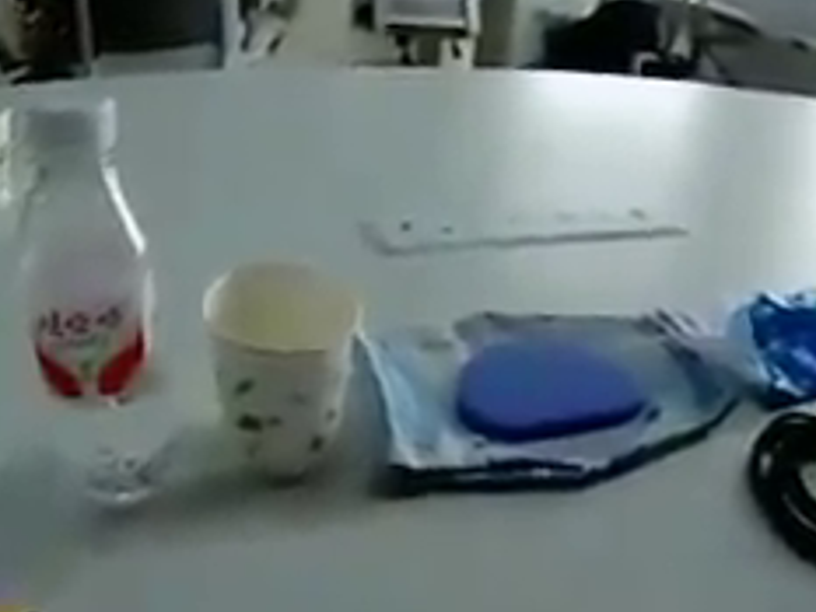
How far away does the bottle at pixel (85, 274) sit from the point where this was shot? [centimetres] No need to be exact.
I'd say 24 centimetres.
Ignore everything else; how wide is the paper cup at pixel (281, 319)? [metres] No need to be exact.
My estimate is 0.06 metres.
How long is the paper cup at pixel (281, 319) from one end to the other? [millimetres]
Roughly 98 millimetres at its longest.
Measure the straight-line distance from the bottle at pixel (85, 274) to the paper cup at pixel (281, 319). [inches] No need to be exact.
It comes to 4 inches.
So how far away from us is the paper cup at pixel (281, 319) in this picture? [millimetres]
Depth: 340 millimetres.
